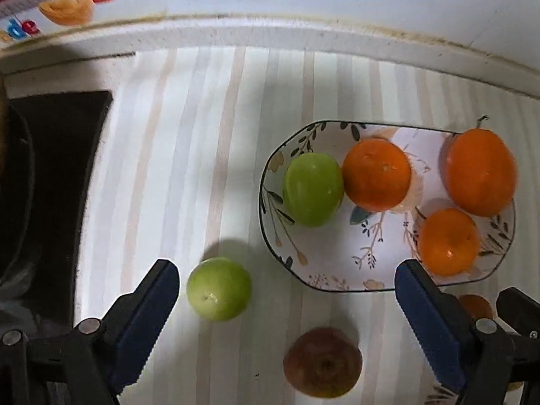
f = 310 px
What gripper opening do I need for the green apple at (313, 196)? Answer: approximately 2.0 inches
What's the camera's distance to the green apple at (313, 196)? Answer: approximately 9.5 inches
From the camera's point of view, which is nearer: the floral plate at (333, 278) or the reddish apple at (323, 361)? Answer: the reddish apple
